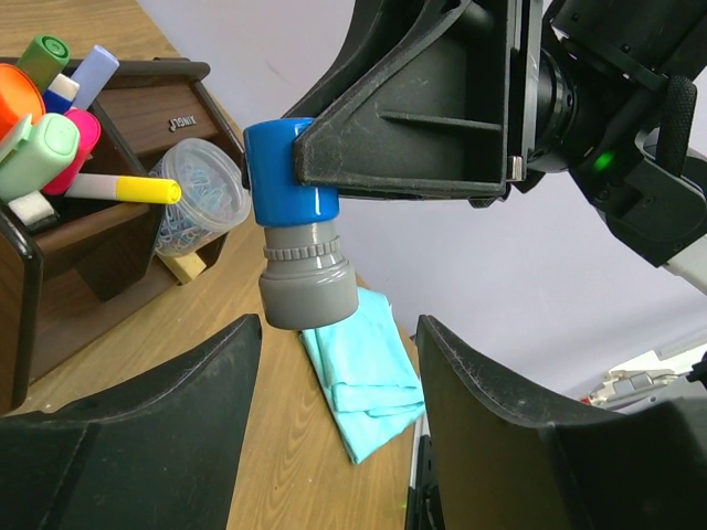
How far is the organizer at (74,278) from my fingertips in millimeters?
205
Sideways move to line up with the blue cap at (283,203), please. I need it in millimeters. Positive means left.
15
